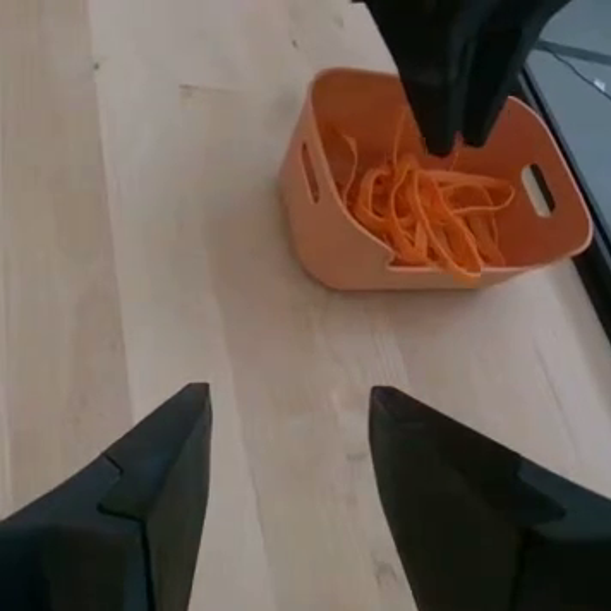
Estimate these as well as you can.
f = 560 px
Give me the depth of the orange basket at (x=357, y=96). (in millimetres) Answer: 282
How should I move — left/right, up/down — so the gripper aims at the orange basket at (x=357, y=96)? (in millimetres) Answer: 51 to the right and 58 up
